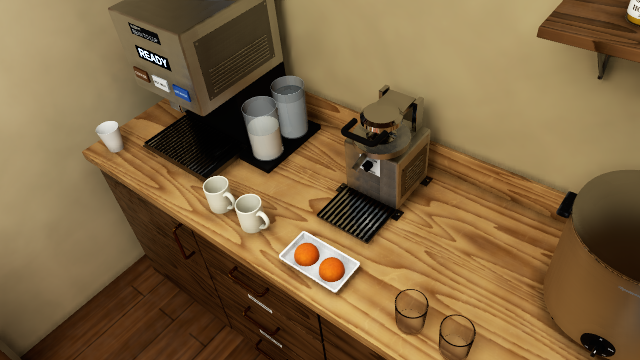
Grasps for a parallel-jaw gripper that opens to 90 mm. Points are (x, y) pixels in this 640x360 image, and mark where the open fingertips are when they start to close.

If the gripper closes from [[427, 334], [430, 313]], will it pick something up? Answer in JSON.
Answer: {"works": false, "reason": "slips"}

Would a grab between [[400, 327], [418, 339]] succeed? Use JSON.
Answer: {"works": false, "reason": "misses"}

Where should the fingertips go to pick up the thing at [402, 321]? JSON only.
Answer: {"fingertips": [[392, 317], [429, 319]]}

